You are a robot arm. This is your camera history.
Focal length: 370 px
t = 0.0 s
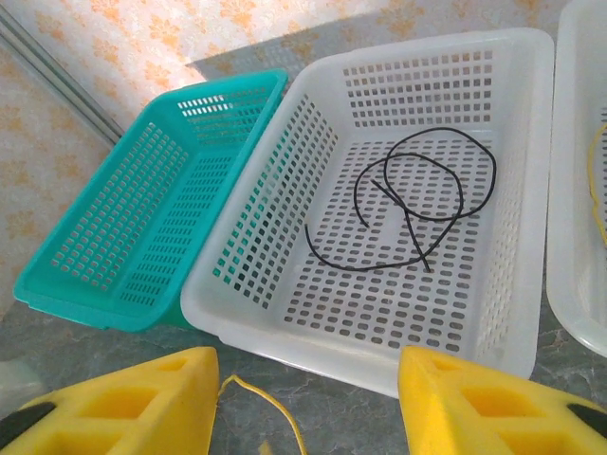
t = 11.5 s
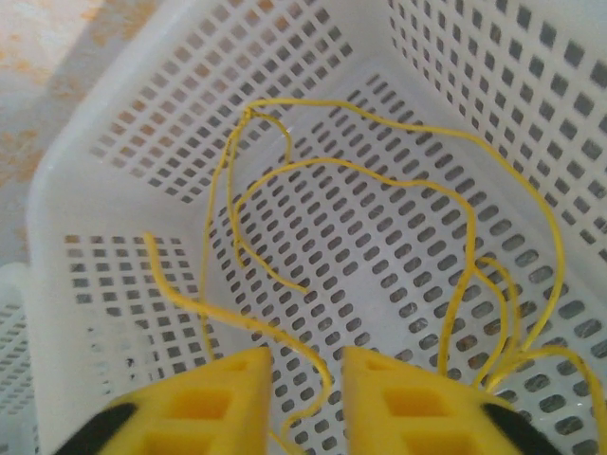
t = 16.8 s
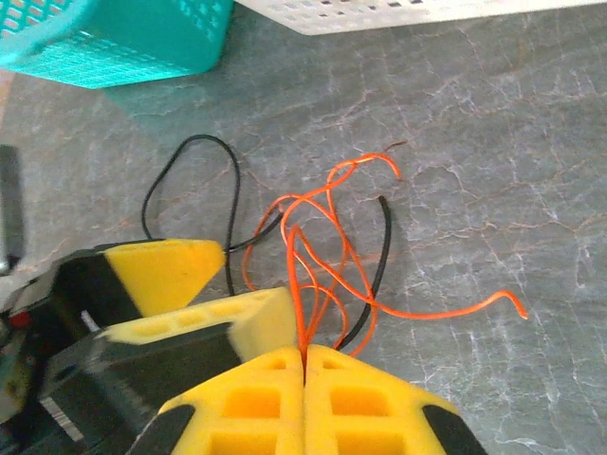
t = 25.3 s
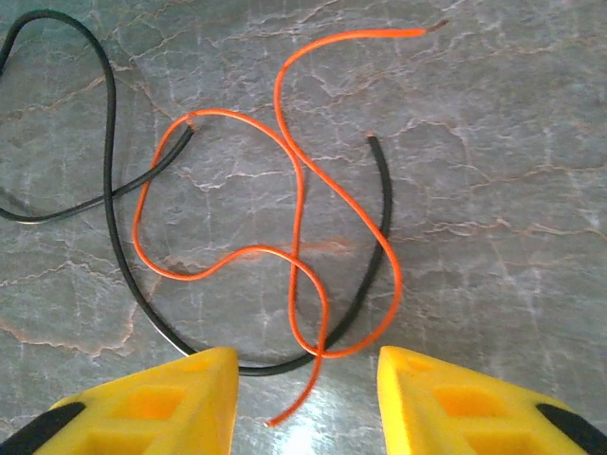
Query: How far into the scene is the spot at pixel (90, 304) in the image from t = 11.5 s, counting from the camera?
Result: about 20.3 cm
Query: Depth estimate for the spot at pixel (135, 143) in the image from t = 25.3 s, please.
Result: about 16.0 cm
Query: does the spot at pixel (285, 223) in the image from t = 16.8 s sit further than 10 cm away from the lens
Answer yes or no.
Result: yes
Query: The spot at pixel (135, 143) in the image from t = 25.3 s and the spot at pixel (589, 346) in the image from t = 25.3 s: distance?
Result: about 18.2 cm
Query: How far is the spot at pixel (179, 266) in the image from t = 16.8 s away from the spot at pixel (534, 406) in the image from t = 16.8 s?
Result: about 18.6 cm
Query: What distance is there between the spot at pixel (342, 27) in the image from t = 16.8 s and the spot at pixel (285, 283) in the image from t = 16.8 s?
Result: about 15.6 cm
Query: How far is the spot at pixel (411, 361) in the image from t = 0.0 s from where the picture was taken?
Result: about 8.3 cm
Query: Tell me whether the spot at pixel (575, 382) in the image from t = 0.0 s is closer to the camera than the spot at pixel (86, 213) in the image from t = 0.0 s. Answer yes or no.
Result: yes
